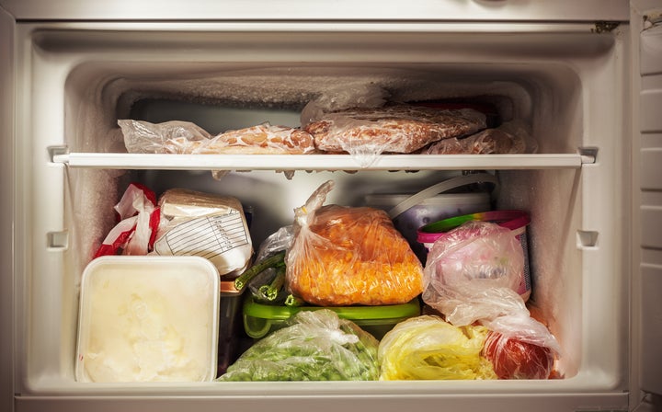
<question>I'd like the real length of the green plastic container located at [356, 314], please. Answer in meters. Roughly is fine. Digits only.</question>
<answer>0.17</answer>
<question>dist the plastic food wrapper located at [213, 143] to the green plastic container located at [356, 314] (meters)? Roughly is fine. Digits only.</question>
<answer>0.21</answer>
